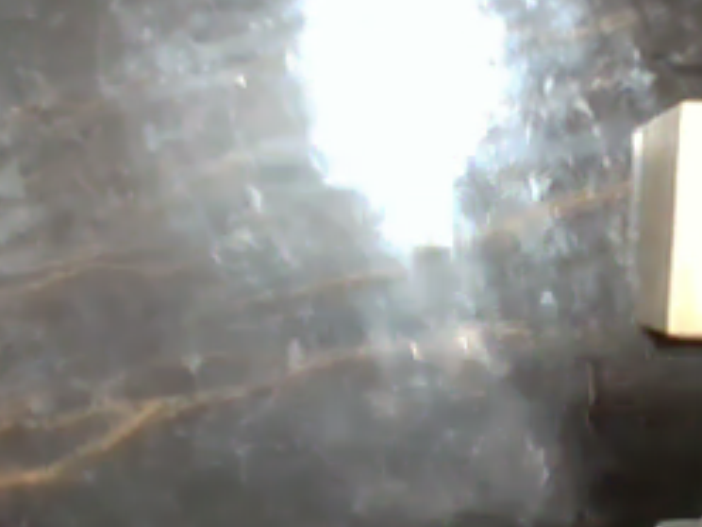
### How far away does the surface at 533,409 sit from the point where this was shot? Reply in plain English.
I'd estimate 324 mm.

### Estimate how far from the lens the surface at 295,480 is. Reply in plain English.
Around 330 mm.

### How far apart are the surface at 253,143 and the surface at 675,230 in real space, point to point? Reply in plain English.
That's roughly 114 mm.

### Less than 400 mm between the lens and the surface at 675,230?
yes

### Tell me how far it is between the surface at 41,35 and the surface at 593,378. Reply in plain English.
Looks like 163 mm.

